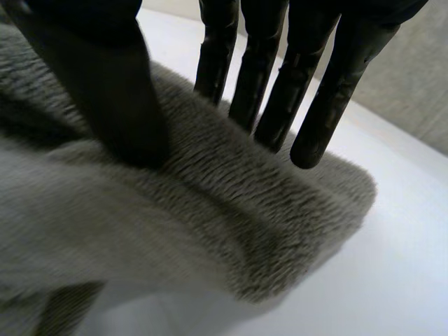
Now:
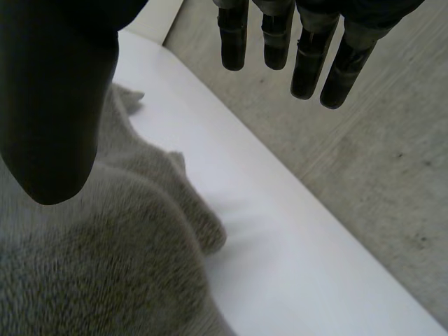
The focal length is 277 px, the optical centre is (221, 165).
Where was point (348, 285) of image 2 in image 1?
out of view
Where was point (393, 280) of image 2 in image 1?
out of view
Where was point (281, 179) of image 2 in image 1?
[403, 141]
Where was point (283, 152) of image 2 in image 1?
[392, 112]
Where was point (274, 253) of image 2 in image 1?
[446, 221]
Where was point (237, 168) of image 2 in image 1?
[361, 136]
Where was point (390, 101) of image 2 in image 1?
out of view
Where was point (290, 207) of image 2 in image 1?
[430, 170]
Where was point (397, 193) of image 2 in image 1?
out of view
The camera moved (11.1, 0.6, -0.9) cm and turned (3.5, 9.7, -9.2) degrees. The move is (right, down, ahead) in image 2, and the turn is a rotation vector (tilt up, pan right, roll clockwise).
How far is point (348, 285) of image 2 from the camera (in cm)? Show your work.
In image 1: out of view, so can't triangulate
Depth ≈ 36.9 cm
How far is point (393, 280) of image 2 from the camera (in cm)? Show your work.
In image 1: out of view, so can't triangulate
Depth ≈ 44.3 cm
